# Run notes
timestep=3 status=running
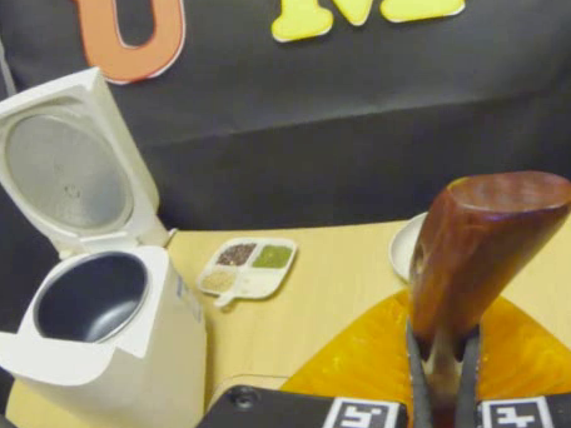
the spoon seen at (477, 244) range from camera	74 millimeters
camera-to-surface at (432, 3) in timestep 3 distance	589 millimeters
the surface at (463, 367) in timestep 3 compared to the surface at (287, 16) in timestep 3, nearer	the surface at (463, 367) in timestep 3
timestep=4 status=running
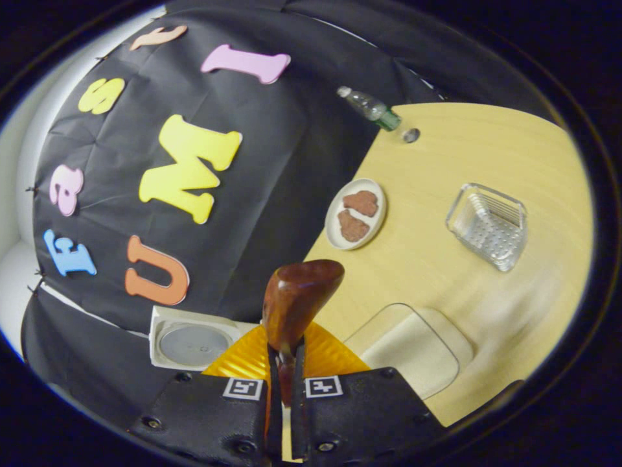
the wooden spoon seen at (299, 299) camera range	84 millimeters
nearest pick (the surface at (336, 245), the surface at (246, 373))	the surface at (246, 373)
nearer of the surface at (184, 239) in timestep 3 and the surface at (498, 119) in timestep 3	the surface at (498, 119) in timestep 3
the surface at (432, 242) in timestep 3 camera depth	86 millimeters
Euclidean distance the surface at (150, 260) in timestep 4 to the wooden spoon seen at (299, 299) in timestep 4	844 millimeters
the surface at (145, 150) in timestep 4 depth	518 millimeters
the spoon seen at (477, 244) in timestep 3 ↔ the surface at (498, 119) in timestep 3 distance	709 millimeters
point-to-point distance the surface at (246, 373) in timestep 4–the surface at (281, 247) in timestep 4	706 millimeters
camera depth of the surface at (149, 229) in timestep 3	524 millimeters
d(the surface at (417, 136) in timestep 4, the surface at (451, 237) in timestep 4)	313 millimeters
